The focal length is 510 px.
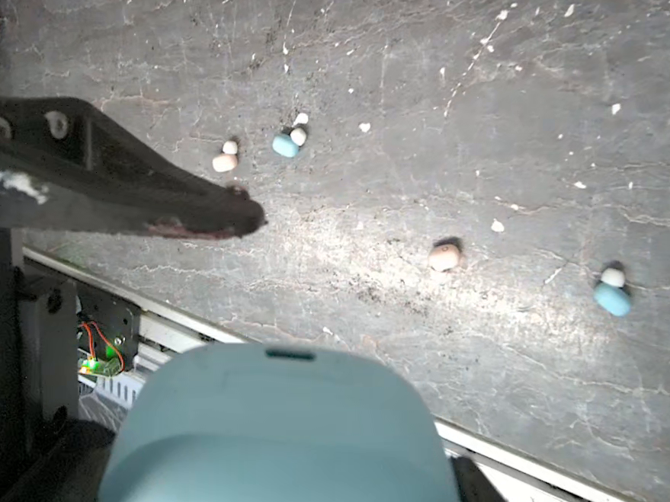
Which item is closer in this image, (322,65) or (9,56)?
(322,65)

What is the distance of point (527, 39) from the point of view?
32.6 cm

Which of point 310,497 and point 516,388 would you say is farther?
point 516,388

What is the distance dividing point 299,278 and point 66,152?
0.305m

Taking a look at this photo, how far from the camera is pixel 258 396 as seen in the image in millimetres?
84

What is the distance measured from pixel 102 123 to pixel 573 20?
29.1cm

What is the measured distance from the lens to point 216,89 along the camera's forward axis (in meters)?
0.411

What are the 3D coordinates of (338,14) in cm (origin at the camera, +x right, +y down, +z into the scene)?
(0.1, -16.3, 35.9)

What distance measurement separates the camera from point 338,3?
1.173 feet

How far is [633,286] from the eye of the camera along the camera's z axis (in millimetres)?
351

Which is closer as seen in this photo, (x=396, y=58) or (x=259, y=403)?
(x=259, y=403)

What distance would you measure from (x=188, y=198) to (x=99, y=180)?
0.065 ft

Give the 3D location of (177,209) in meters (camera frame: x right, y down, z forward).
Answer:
(-0.035, -0.009, 0.108)

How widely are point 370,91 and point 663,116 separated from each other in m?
0.178

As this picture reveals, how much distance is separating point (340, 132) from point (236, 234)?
285 mm

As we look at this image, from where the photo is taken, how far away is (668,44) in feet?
1.001

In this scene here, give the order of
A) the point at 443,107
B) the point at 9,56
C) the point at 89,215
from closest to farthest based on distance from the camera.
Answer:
the point at 89,215 < the point at 443,107 < the point at 9,56

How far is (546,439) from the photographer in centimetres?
40.1

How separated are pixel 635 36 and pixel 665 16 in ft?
0.053

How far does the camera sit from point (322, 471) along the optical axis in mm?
80

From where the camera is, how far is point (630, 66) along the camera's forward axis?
314mm

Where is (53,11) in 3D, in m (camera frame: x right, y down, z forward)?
(-0.273, -0.217, 0.447)

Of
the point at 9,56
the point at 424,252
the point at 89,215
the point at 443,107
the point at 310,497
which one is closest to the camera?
the point at 310,497
